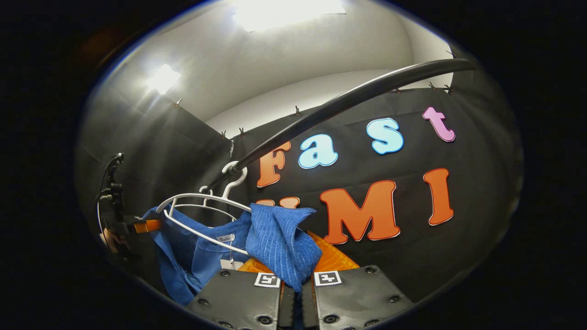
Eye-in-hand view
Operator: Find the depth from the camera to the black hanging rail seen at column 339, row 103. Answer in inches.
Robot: 5.6 in.
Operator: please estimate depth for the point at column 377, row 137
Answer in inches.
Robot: 28.2 in.
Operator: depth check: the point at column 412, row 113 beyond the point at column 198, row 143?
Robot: No.
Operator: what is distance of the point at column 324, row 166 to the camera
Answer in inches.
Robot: 31.8 in.
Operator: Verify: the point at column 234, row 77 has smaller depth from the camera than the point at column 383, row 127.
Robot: No.
